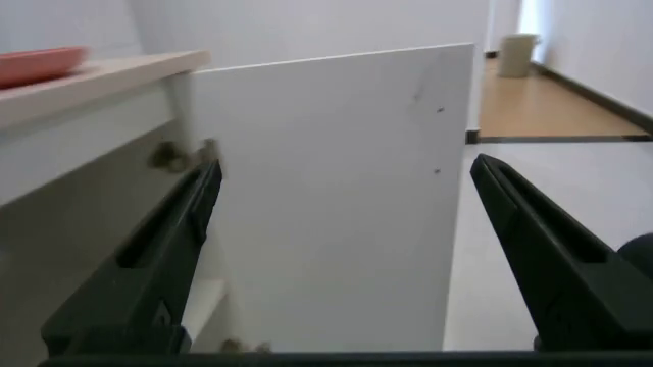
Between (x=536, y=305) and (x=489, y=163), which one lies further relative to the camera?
(x=489, y=163)

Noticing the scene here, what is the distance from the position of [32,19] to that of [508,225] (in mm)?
1228

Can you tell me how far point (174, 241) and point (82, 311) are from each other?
0.025 metres

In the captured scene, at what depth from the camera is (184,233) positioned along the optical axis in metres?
0.094

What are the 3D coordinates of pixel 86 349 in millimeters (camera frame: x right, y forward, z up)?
(-44, 62, -29)

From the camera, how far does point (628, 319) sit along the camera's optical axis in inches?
2.62

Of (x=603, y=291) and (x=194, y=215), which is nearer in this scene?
(x=603, y=291)

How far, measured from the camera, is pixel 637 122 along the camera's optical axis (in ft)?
6.753

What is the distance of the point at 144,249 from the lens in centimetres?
8.6

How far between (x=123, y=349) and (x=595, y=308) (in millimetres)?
96

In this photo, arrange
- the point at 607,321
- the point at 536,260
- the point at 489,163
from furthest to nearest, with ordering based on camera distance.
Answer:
1. the point at 489,163
2. the point at 536,260
3. the point at 607,321

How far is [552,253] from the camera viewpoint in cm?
8.4

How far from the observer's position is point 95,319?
6.5 cm

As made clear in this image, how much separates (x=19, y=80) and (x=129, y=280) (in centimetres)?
24.2

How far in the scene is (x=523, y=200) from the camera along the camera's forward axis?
10.1 centimetres

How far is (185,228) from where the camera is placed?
9.5cm

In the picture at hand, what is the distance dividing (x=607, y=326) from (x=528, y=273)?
27 mm

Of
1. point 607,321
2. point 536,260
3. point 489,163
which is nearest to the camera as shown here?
point 607,321

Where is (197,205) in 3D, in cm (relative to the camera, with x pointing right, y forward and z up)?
(-4.0, 10.4, -0.5)

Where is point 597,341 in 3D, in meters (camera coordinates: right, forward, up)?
(0.057, 0.071, -0.032)

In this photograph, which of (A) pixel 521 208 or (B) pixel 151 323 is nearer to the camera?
(B) pixel 151 323

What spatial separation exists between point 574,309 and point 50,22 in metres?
1.280

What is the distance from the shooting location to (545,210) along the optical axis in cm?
9.5
